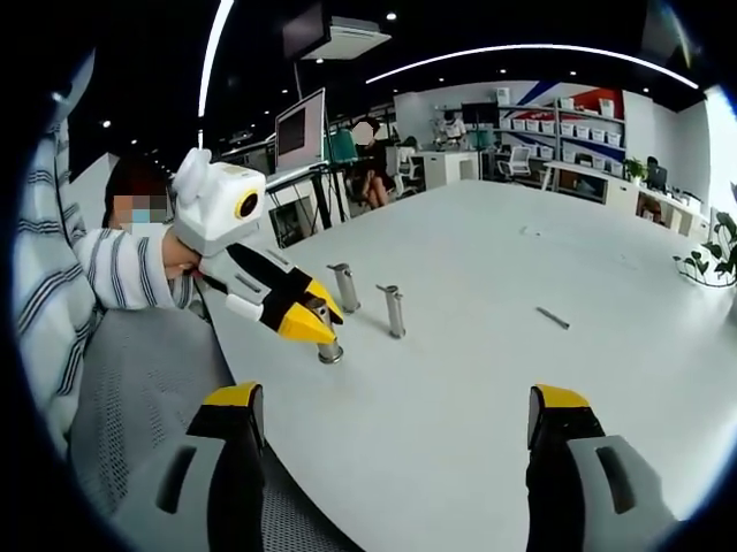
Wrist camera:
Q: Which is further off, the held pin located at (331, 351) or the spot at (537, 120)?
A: For the held pin located at (331, 351) versus the spot at (537, 120), the deeper object is the spot at (537, 120).
